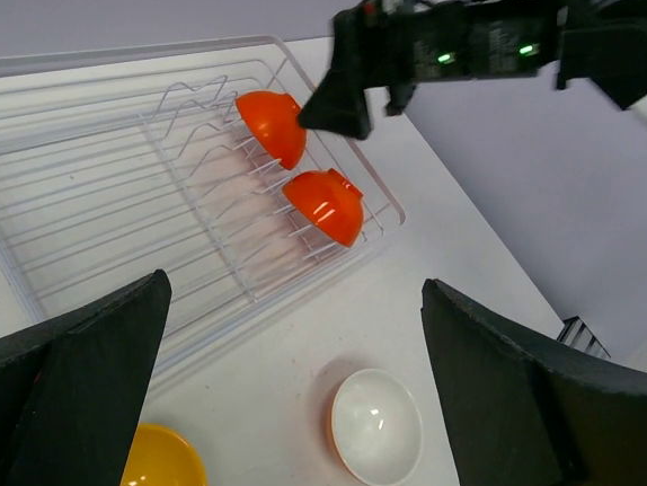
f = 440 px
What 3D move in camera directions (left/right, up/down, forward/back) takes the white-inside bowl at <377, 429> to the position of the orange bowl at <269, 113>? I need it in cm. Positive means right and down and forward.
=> (-12.6, -37.2, 0.5)
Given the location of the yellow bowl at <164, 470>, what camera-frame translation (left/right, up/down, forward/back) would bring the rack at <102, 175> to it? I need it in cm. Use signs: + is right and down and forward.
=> (11.4, 26.4, -13.2)
